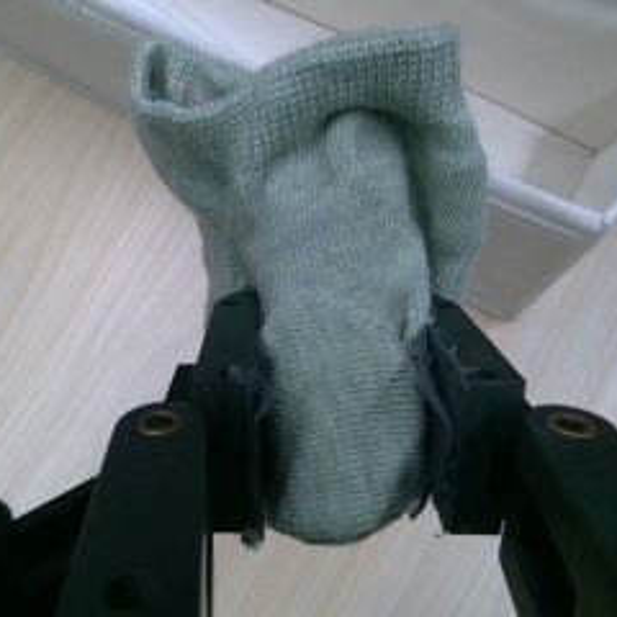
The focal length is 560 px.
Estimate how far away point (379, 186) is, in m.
0.096
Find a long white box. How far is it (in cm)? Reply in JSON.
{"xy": [590, 70], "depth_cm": 24.1}
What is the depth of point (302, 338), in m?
0.090
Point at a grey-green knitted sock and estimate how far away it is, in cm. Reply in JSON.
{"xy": [317, 152], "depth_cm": 9.7}
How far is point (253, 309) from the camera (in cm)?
10.2
